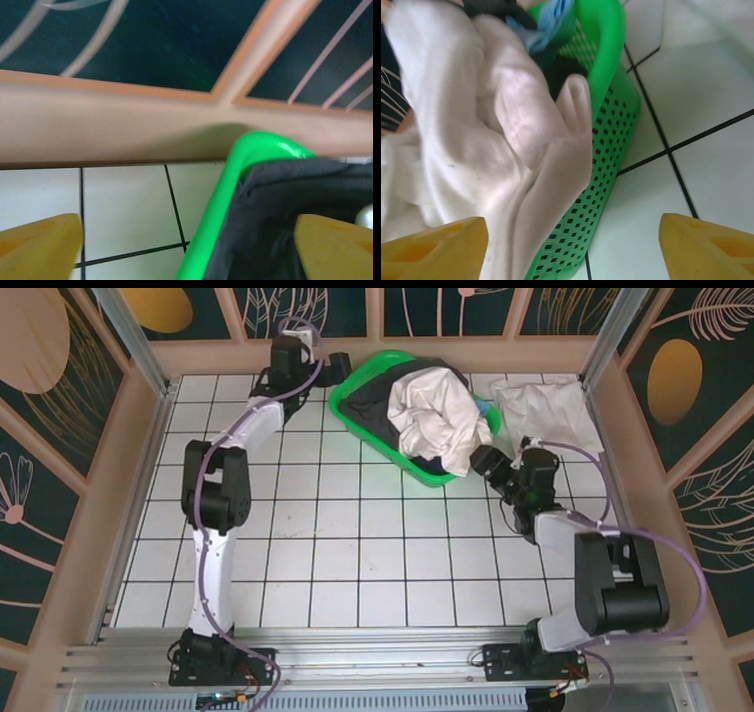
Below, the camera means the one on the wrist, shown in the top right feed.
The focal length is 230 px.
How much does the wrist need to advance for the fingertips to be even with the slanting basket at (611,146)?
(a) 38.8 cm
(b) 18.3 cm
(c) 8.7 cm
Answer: c
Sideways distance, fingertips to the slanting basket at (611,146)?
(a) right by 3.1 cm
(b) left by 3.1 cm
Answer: a
